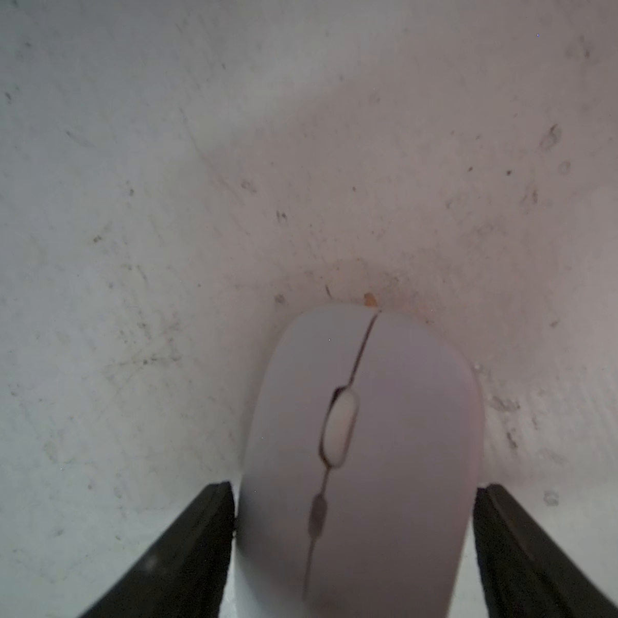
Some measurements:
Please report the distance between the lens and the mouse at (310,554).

7.6 centimeters

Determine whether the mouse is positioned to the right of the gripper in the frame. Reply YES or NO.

NO

